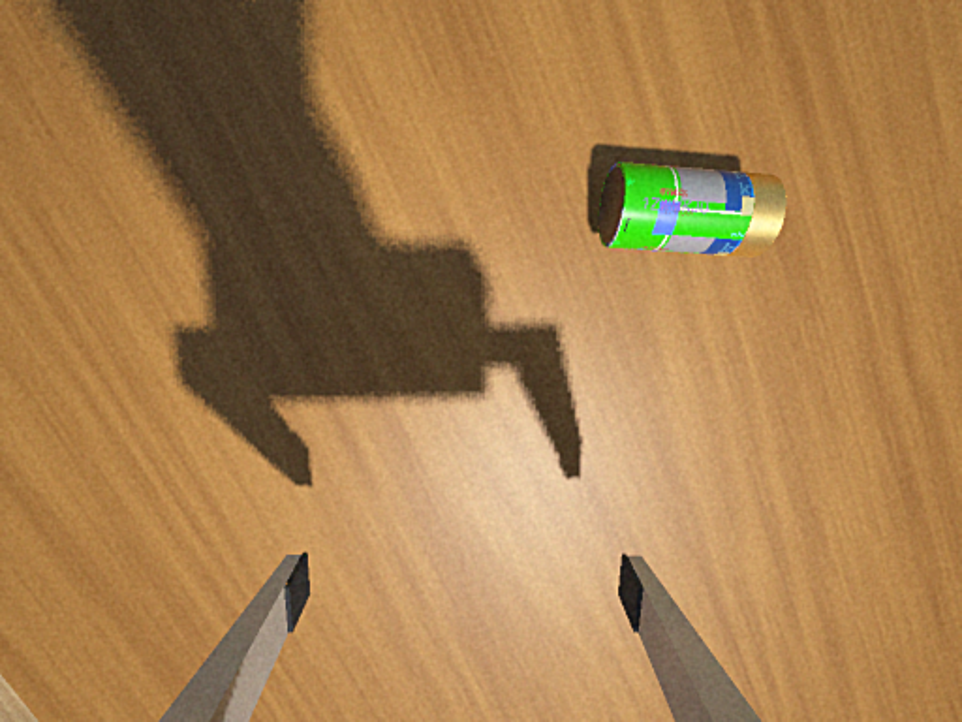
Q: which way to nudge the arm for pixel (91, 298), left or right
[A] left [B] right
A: A
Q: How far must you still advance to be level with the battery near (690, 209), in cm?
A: 2.0 centimeters
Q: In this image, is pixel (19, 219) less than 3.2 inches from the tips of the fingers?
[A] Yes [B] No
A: B
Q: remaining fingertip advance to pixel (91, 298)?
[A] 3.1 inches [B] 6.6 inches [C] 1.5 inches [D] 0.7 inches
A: C
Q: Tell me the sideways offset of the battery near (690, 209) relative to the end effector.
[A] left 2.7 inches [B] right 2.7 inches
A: B
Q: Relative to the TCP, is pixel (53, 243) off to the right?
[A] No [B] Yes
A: A
